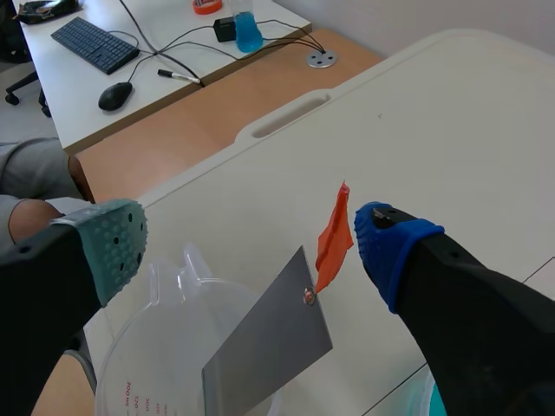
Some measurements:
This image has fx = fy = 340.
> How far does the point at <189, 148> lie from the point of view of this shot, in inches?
Roughly 27.1 in.
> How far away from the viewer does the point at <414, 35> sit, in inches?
The depth is 26.5 in.
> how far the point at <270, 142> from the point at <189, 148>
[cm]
It's about 37.9 cm.
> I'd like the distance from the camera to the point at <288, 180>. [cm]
Maybe 32.7 cm.
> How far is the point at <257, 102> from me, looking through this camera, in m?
It's 0.742 m away.
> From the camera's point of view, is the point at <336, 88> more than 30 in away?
no
